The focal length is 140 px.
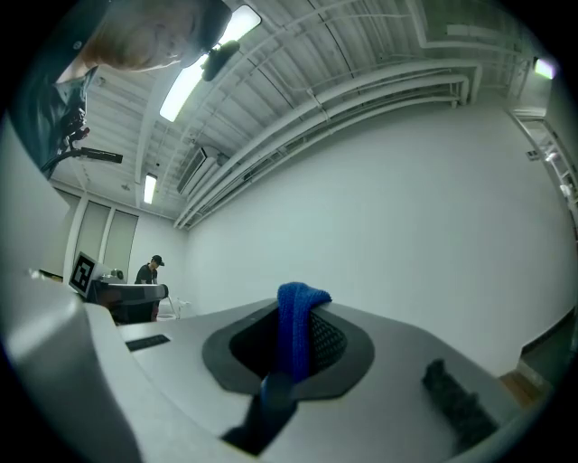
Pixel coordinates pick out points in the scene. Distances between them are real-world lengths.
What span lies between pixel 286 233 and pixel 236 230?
927 millimetres

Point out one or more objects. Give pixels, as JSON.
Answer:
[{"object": "blue cloth", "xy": [293, 327]}]

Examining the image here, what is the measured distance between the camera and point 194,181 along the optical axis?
1.82 meters

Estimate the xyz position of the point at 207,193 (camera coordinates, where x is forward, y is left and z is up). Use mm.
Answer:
(2084, 1444, 653)

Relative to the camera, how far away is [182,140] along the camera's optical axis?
1330mm

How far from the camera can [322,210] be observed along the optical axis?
3.783 feet

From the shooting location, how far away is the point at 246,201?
6.199 ft

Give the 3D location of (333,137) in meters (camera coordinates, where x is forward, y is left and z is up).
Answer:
(1.254, -0.455, 1.018)

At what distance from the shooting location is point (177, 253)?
298.8 centimetres

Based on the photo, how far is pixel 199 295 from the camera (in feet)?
7.36

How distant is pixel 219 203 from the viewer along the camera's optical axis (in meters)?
2.30

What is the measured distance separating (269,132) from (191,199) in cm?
195.4

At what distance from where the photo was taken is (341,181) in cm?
110.2

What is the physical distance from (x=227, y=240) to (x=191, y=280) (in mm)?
1716

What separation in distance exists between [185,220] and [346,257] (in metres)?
3.48

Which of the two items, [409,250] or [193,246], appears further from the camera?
[193,246]

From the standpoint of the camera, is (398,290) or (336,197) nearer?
(398,290)

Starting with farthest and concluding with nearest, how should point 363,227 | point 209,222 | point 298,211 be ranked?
point 209,222, point 298,211, point 363,227
